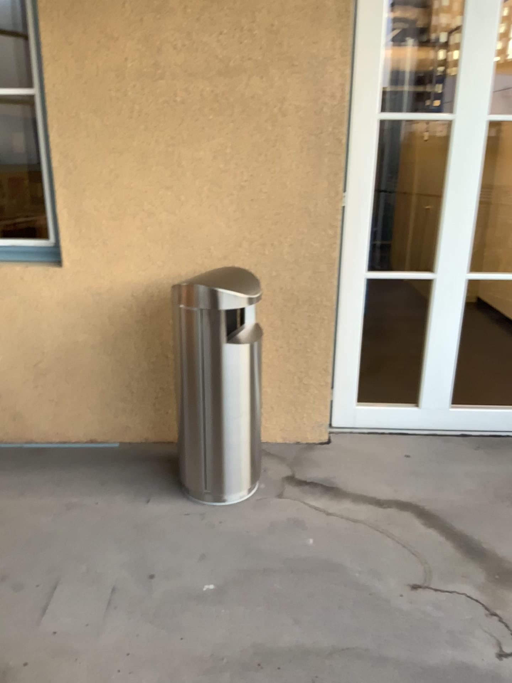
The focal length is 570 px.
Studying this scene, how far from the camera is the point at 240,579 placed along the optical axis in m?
2.17

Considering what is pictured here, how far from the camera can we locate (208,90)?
2631mm

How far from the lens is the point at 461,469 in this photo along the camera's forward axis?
2.92 meters

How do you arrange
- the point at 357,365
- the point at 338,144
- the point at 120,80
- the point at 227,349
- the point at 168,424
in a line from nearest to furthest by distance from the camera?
the point at 227,349, the point at 120,80, the point at 338,144, the point at 168,424, the point at 357,365

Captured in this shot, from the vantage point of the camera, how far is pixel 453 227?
9.63 ft

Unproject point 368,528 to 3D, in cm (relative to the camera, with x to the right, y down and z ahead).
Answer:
(49, 84, 247)

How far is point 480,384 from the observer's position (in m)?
3.94

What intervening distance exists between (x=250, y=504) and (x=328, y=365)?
92 cm

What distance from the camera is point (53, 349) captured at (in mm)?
3041

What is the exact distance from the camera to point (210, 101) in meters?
2.65

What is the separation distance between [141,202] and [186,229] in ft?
0.83

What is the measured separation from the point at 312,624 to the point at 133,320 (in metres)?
1.69

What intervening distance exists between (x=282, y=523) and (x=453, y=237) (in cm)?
166

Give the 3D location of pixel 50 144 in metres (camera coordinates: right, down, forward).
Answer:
(-0.99, -0.92, 2.76)

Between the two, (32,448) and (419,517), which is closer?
(419,517)

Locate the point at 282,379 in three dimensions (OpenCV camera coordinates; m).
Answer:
(0.15, 0.24, 3.07)

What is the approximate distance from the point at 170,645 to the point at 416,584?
3.04 feet

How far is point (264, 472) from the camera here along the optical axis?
9.57 feet

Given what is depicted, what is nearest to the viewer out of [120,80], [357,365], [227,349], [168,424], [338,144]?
[227,349]

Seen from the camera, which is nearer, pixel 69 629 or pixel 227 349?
pixel 69 629

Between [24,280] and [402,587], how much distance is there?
89.7 inches

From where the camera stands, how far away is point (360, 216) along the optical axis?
2.97 meters

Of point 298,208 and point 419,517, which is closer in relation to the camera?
point 419,517
